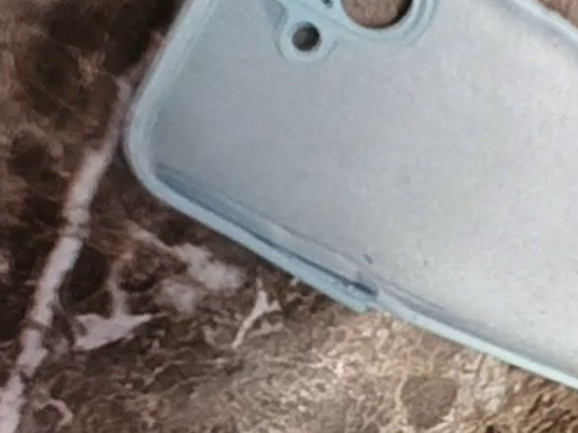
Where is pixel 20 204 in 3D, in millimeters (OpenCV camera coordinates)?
(-62, -1, 129)

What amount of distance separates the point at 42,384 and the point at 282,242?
2.82 inches

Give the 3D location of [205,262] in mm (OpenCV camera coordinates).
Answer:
(-19, 10, 136)

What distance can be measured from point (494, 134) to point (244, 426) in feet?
0.308

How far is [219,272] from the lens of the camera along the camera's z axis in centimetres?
13.7

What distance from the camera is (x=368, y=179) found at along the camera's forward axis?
0.428 ft

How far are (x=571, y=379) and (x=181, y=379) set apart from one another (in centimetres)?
10.1

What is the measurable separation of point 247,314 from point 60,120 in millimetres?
61

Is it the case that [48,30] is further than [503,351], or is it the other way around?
[503,351]

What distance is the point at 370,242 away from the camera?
0.133 meters

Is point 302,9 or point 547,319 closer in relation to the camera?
point 302,9

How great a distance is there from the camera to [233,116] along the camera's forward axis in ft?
0.409

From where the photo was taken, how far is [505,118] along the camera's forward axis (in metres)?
0.131

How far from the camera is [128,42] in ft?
0.405

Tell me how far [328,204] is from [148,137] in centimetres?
4.1

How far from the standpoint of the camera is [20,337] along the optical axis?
0.136m

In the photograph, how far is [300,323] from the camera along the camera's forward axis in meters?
0.141

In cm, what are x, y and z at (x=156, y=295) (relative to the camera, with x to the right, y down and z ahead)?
(-3.1, 1.8, 13.6)

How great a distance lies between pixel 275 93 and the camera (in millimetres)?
125

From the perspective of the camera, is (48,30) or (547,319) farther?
(547,319)
